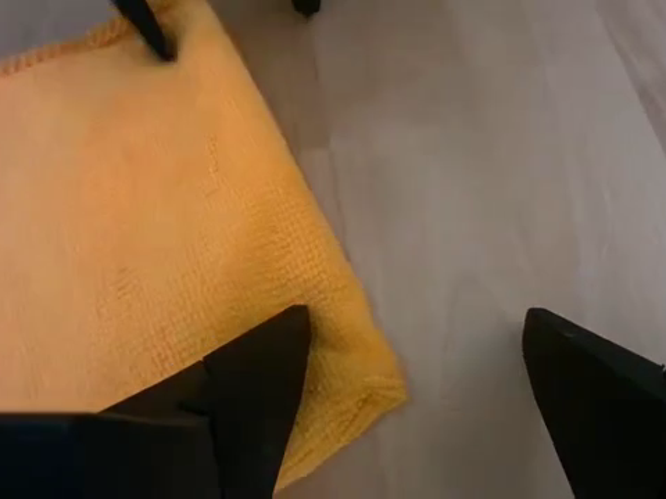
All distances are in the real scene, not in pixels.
The straight-line distance between the point at column 108, row 232 and the point at column 3, row 38 is 3.5 inches.
The depth at the point at column 293, row 118 is 5.2 inches.
Seen from the camera, the point at column 405, row 398 lies at a depth of 4.0 inches.
